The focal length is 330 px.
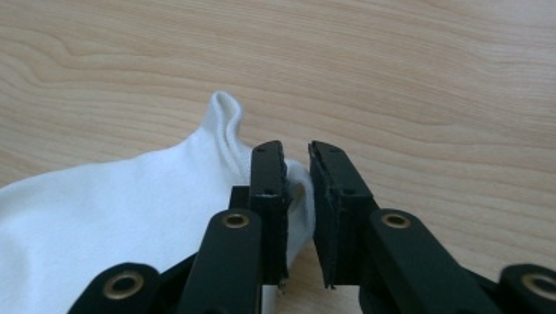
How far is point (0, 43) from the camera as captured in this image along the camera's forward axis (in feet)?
0.705

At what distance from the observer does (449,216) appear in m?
0.128

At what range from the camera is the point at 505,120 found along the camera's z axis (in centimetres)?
14.9

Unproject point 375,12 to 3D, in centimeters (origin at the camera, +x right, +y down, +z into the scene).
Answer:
(5.8, -8.7, 19.6)

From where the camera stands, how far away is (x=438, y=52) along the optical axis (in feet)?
0.574

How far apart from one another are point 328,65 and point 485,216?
0.101m

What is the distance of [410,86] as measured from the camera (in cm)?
16.4

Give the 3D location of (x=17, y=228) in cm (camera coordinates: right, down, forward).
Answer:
(-9.9, 2.7, 12.1)

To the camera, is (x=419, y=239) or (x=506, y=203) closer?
(x=419, y=239)

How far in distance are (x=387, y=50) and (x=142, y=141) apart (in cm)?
13.7

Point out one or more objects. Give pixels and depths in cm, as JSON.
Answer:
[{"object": "cuff", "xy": [222, 129], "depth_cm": 14.6}]

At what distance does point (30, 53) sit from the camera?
20.6 cm

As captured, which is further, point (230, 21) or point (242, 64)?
point (230, 21)

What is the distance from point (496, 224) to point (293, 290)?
0.079m

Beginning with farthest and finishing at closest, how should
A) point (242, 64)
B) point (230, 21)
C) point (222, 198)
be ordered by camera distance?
point (230, 21) → point (242, 64) → point (222, 198)

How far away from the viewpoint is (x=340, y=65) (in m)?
0.176

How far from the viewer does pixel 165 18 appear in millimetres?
212

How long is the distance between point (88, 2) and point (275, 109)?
0.587 feet
